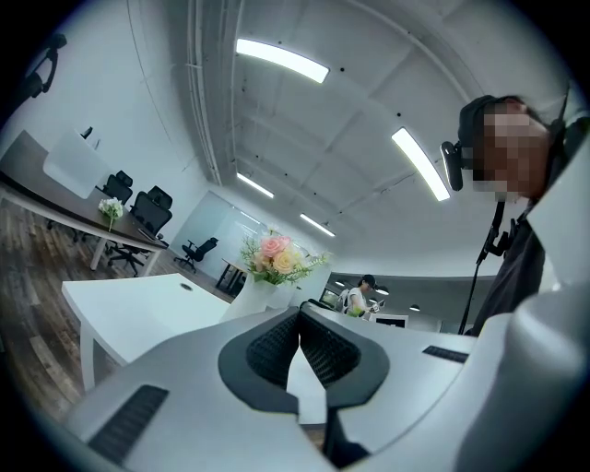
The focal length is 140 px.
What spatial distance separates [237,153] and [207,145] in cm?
121.3

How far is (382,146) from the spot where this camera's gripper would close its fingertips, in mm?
3091

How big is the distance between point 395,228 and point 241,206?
501.0 centimetres

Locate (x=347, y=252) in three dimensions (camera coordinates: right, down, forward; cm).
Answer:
(191.2, 55.3, 510.1)

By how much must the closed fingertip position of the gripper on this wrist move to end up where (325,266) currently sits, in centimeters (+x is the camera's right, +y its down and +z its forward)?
(111.6, 107.5, 512.6)

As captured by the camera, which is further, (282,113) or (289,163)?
(289,163)

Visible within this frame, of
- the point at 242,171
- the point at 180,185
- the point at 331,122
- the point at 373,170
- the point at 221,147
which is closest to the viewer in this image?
the point at 331,122

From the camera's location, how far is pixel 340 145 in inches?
99.38

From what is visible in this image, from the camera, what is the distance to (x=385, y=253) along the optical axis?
139.21 inches

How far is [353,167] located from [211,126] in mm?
3765

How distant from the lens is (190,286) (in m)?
0.571

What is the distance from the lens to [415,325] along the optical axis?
163.15 inches

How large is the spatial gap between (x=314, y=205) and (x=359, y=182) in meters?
1.633

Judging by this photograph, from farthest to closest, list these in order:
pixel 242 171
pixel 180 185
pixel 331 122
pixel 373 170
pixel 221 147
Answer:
pixel 242 171 > pixel 221 147 > pixel 180 185 > pixel 373 170 > pixel 331 122

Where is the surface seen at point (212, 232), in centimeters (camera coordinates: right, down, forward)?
(-273.7, -15.8, 414.4)

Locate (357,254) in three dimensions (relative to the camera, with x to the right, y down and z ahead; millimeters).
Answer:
(2068, 592, 4527)

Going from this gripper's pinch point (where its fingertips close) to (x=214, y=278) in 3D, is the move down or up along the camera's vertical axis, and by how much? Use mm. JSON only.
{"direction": "down", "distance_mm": 1221}

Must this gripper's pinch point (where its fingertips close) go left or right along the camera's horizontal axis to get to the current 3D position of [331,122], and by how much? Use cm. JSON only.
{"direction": "right", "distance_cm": 65.2}

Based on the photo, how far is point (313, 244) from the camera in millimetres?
5229

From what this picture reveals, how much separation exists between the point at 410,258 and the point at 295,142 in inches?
150.62

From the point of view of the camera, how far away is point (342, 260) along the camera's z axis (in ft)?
16.671

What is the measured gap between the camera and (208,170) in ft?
13.285

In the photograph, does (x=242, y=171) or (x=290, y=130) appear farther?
(x=242, y=171)

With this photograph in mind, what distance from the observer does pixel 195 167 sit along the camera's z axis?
3.375 m

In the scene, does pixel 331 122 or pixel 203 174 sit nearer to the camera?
pixel 331 122

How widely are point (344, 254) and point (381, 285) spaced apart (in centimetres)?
212.9

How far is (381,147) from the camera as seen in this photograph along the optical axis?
83.90 inches
